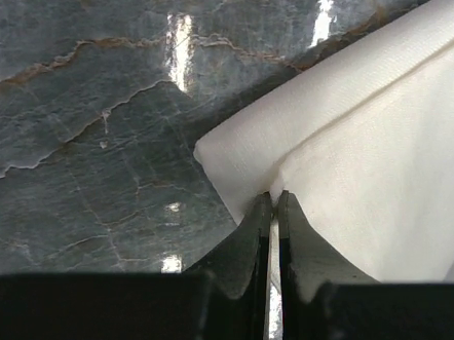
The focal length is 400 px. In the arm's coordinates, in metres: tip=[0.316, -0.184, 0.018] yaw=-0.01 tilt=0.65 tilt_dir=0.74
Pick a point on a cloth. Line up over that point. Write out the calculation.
Cloth: at (432, 147)
Where the gripper would land: (267, 195)
Error right in the image: about 0.086 m
Error up in the image: about 0.001 m
Image right, in the arm's axes = (cos(yaw), sin(yaw)) = (cos(-0.01), sin(-0.01)) = (1.000, -0.010)
Image up, in the arm's axes = (-sin(yaw), cos(yaw)) = (0.010, 1.000)
Move = error right * image right + error up * image up = 0.086 * (1.000, -0.010) + 0.001 * (0.010, 1.000) = (0.086, 0.000) m
New position = tip + move = (0.316, -0.184) + (0.086, 0.000) = (0.402, -0.184) m
Distance to move = sqrt(0.086^2 + 0.000^2) = 0.086 m
Already lined up (within 0.02 m)? 0.086 >= 0.02, so no
